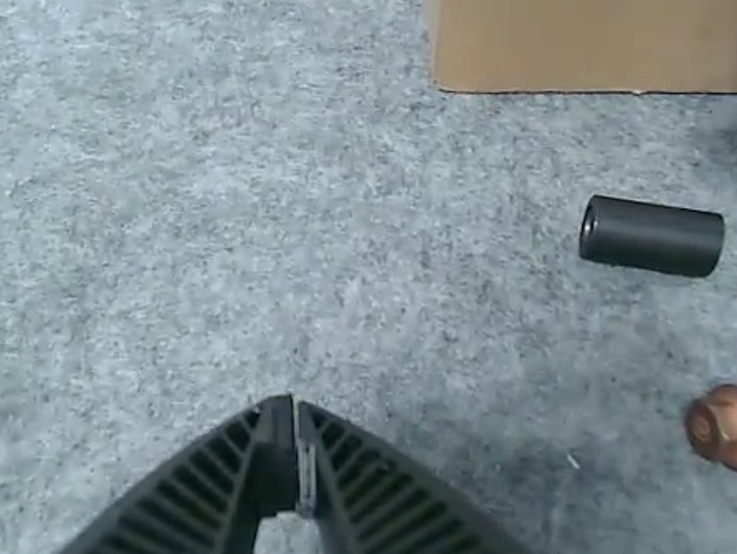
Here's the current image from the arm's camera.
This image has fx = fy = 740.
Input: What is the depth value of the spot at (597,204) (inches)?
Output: 8.3
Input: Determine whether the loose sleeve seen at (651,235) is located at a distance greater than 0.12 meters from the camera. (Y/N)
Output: Y
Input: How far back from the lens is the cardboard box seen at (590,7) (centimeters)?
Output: 22.9
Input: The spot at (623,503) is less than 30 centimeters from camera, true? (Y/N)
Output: Y
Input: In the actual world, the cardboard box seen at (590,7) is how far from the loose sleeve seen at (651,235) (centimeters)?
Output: 7.4
